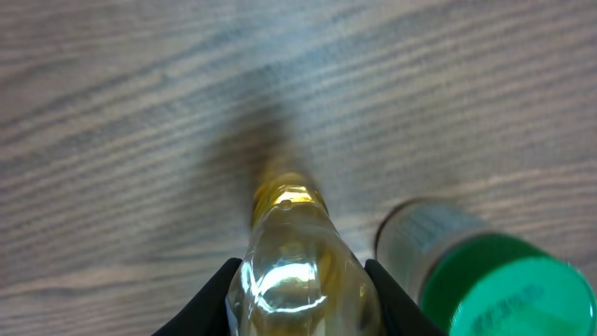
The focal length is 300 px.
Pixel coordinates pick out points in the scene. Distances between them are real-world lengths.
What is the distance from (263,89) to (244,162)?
0.146 ft

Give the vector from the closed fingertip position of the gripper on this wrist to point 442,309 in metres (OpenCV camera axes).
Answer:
(0.060, 0.025, 0.030)

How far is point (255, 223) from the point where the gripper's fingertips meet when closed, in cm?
8.9

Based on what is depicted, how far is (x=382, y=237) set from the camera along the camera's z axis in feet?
0.637

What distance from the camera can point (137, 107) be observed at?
170 mm

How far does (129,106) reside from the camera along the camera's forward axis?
0.555ft

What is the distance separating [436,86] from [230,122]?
12.7 centimetres

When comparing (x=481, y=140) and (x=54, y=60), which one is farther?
(x=481, y=140)

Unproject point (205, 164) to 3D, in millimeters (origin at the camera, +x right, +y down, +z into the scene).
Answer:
(-55, -2, 179)

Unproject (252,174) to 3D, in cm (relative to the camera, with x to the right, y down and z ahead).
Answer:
(-2.8, 0.3, 18.3)

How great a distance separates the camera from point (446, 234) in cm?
14.9

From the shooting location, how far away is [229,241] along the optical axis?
0.190 m

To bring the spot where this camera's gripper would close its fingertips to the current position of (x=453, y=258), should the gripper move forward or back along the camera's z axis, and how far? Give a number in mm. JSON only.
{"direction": "forward", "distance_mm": 38}

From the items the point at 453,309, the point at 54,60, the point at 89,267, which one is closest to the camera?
the point at 453,309

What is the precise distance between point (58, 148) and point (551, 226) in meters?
0.323

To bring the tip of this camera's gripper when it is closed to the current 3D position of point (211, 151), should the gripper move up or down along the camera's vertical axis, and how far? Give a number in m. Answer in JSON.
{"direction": "up", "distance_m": 0.044}

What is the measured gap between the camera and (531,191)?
0.677 ft

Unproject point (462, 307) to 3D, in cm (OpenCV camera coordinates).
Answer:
(6.4, 5.5, 11.8)

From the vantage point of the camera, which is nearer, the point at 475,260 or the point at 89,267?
the point at 475,260

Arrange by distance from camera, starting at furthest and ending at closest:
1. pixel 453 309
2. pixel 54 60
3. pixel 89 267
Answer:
pixel 89 267 → pixel 54 60 → pixel 453 309

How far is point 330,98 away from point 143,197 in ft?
0.413

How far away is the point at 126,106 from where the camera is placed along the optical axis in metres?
0.169

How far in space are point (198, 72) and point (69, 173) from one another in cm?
9.4

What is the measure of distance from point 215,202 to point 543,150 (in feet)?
0.717

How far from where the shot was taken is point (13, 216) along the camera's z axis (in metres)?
0.173

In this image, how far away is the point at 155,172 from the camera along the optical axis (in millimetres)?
177
